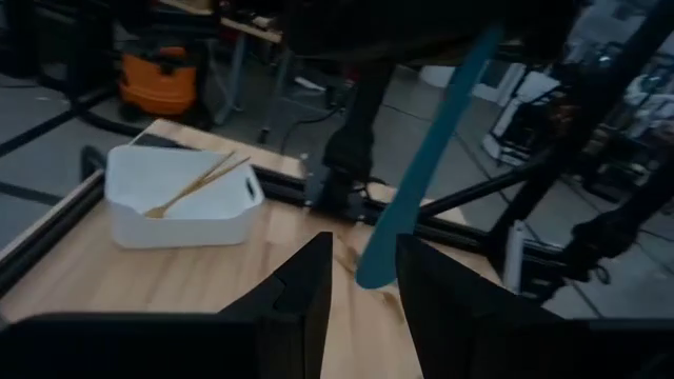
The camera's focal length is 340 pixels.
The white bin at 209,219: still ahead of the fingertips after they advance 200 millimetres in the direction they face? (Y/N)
Y

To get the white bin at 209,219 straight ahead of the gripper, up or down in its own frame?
down

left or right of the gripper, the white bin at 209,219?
left

